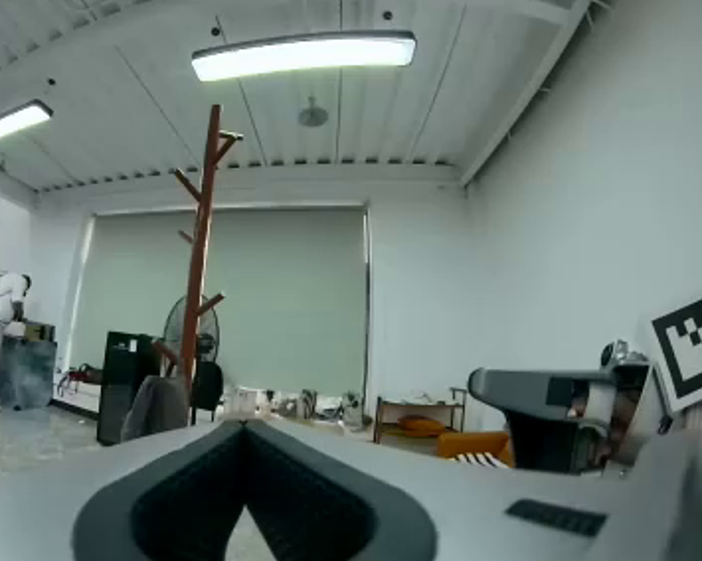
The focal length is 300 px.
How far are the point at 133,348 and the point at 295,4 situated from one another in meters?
2.706

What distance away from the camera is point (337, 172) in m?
3.011

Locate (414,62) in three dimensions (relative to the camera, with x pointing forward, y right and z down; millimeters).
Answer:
(1838, 515, -1435)

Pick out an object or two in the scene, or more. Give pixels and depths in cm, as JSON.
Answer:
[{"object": "stand", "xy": [198, 241], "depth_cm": 60.8}]

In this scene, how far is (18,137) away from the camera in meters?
1.554

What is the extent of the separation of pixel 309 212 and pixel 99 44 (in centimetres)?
242.8

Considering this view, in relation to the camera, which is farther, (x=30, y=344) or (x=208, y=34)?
(x=30, y=344)

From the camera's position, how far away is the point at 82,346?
2453 mm

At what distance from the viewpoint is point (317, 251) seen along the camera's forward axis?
3.089m

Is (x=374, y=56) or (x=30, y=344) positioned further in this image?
(x=30, y=344)

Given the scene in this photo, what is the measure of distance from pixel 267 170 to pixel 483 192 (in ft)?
7.184

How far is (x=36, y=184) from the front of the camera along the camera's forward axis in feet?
7.689

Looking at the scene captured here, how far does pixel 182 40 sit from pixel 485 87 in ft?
6.955

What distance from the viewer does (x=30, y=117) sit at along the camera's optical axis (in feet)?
3.752

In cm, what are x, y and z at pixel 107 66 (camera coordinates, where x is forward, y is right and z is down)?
(132.1, -153.6, -155.3)

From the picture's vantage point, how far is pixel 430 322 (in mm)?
2895

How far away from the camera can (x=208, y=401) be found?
2.449 m

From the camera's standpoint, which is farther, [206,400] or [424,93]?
[206,400]
